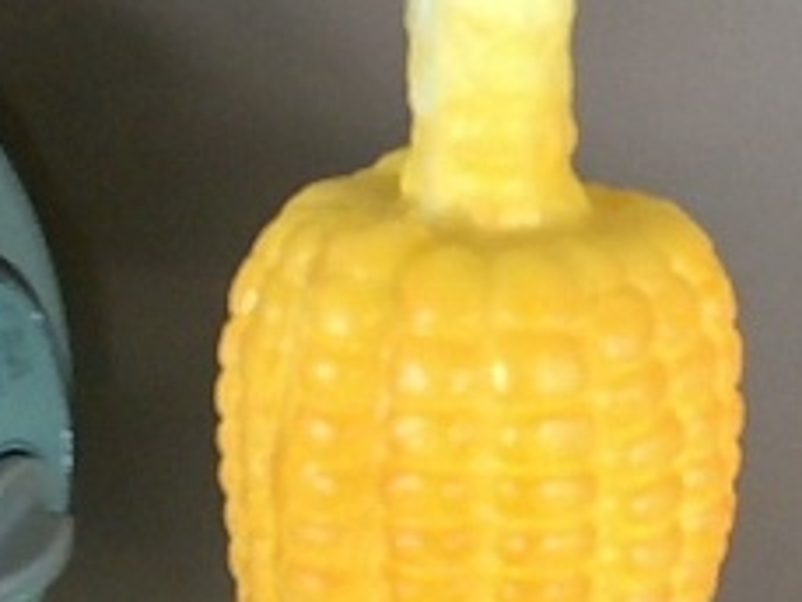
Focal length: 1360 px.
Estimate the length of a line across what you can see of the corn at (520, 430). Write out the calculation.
Physical size ≈ 4.8 cm
Opposite edges: (218, 430), (744, 430)
Size in pixels = 744 - 218 = 526 px
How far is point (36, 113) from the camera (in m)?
0.345
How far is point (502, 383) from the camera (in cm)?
10.8
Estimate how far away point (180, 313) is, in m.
0.359
